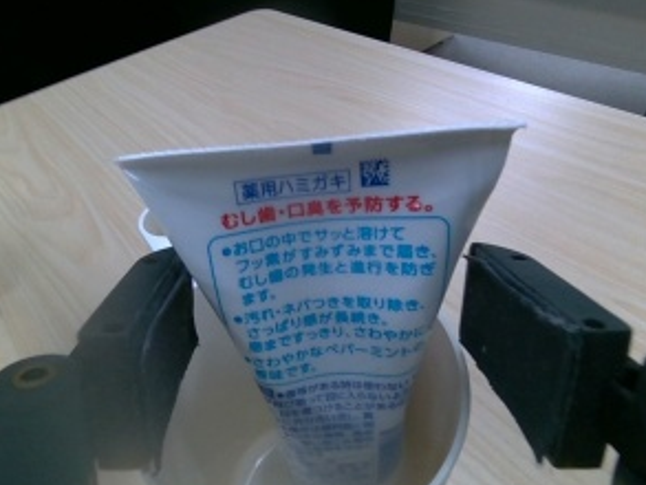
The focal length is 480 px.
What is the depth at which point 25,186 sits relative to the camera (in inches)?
13.73

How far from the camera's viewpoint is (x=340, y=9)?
114.4 cm

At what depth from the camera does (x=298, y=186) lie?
62mm

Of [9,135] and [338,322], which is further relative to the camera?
[9,135]

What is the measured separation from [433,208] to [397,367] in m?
0.027

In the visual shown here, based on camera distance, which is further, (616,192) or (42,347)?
(616,192)

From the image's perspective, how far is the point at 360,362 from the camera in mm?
76

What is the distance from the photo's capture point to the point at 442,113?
1.258 feet

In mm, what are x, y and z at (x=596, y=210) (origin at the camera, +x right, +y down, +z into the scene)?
(157, -18, 288)

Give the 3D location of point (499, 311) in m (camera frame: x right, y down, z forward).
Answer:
(0.032, 0.013, 0.088)

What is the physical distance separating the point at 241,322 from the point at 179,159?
26 millimetres

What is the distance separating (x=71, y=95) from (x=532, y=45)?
1.335 m

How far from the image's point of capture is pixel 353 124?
0.379 meters

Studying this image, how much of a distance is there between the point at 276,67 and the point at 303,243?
1.450ft

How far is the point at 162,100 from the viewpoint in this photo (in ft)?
1.436

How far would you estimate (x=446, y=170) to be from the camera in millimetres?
61

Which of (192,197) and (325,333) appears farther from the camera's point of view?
(325,333)
